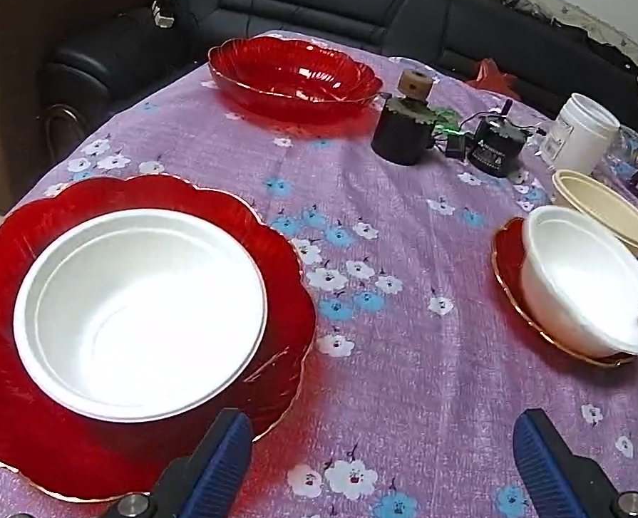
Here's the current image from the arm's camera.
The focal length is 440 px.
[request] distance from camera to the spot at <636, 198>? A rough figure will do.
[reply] I'd say 56 cm.
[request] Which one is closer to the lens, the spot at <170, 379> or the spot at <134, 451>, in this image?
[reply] Pretty sure it's the spot at <134, 451>.
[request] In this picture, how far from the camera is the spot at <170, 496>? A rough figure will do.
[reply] Looks like 8 cm.
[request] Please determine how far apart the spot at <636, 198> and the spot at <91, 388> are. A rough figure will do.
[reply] Best guess: 73 cm.
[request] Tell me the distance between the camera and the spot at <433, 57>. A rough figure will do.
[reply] Roughly 133 cm from the viewpoint.
